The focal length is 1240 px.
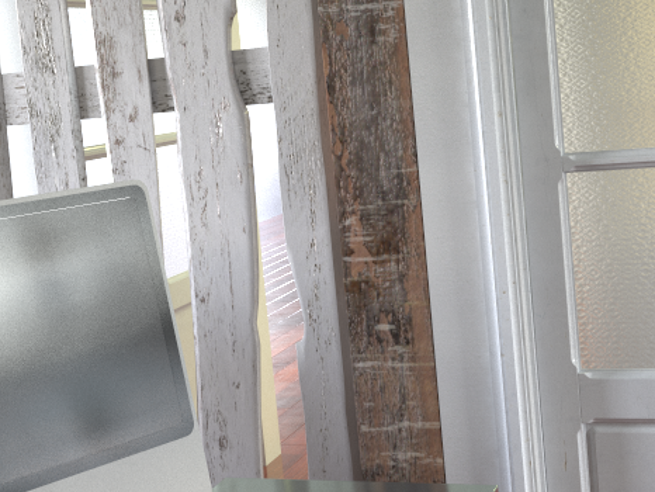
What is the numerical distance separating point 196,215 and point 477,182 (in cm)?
64

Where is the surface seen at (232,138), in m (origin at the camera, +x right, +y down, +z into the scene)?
(-0.20, -0.23, 2.65)

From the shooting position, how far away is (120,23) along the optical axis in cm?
269

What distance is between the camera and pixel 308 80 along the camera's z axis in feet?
8.42

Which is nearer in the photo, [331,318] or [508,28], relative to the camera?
[508,28]

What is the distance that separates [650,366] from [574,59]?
614 mm

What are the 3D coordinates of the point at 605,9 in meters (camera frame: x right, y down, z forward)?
(0.53, -0.45, 2.35)

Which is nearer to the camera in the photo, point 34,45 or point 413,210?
point 413,210

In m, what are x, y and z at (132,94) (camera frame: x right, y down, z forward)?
(-0.43, -0.33, 2.71)

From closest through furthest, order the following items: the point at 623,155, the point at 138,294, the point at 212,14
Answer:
1. the point at 138,294
2. the point at 623,155
3. the point at 212,14

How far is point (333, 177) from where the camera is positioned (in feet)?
8.50

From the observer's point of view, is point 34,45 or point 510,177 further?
point 34,45

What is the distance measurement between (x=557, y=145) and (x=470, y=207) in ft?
0.68

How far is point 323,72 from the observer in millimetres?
2561

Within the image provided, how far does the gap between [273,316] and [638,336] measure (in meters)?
4.65

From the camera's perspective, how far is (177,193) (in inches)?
158

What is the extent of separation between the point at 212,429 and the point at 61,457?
1334mm

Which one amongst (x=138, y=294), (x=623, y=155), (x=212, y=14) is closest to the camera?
(x=138, y=294)

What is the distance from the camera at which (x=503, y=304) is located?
2428 mm

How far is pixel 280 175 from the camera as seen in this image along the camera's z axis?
2621 millimetres

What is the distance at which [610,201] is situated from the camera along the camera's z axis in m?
2.41

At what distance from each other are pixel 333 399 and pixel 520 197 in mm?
601

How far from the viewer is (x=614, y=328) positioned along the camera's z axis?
2.45 metres
